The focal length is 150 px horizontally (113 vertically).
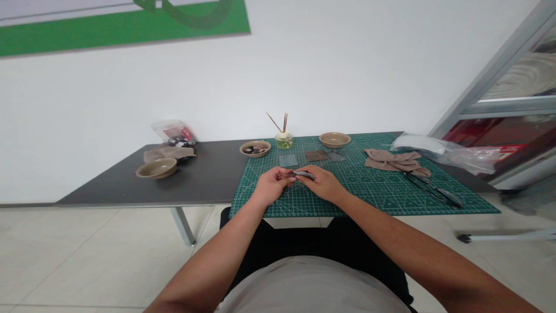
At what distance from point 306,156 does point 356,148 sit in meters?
0.196

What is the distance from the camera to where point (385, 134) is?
604 millimetres

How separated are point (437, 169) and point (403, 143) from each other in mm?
140

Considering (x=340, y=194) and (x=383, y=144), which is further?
(x=383, y=144)

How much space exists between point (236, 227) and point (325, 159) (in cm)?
36.4

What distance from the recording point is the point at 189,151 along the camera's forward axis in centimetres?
60.0

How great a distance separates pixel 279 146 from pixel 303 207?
1.076 ft

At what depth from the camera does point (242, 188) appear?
422 millimetres

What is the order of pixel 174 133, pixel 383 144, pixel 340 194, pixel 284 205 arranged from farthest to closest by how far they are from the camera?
pixel 174 133
pixel 383 144
pixel 284 205
pixel 340 194

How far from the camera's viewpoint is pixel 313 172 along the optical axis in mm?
340

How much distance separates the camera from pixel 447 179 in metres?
0.376

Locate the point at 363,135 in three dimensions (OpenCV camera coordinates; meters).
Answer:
(0.366, -0.116, 0.615)

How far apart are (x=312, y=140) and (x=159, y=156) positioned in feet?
1.971

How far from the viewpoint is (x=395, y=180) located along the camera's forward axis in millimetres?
390

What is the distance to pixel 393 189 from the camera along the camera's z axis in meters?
0.367

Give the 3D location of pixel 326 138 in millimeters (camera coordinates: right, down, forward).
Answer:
(187, -90, 559)

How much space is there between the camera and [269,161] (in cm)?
52.5

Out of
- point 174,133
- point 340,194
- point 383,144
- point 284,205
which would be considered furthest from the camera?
point 174,133

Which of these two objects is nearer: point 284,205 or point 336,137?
point 284,205

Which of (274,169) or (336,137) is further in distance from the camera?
(336,137)

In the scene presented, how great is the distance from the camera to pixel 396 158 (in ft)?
1.451

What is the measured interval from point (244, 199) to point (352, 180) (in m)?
0.304

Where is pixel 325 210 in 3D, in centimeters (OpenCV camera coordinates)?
(11.3, 17.0, 34.5)
